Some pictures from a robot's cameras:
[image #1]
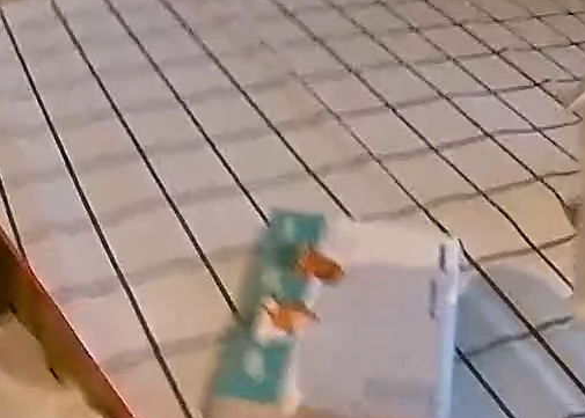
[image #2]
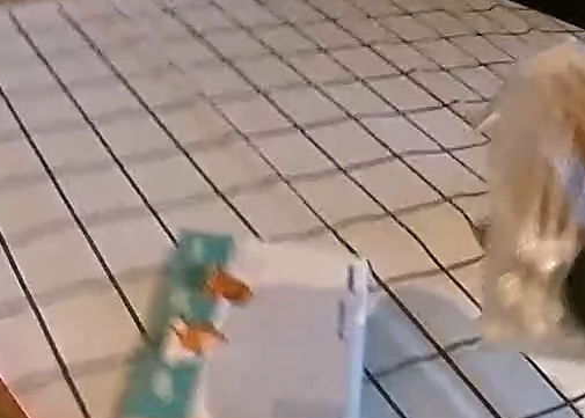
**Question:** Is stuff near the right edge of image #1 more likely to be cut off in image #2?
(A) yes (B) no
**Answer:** B

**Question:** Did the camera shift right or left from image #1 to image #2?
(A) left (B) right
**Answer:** B

